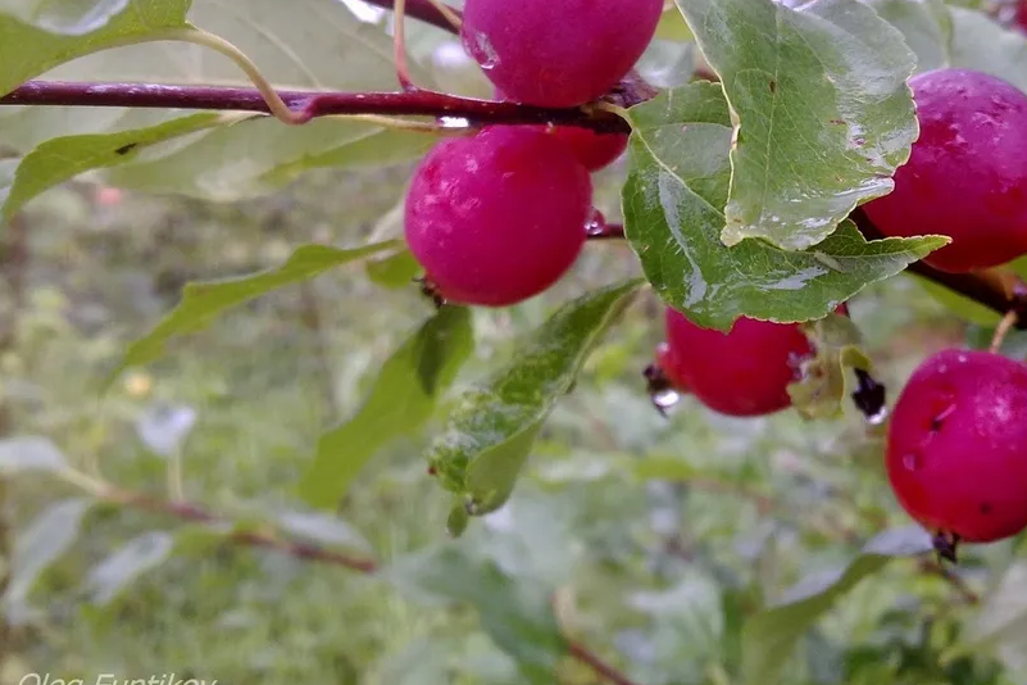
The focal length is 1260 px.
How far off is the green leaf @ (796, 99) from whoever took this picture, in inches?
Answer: 6
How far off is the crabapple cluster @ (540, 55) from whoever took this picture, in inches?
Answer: 6
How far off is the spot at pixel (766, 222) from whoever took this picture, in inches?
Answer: 5
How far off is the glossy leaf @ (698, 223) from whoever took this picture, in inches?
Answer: 6
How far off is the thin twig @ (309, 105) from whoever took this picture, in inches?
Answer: 6
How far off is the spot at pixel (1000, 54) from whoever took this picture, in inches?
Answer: 9
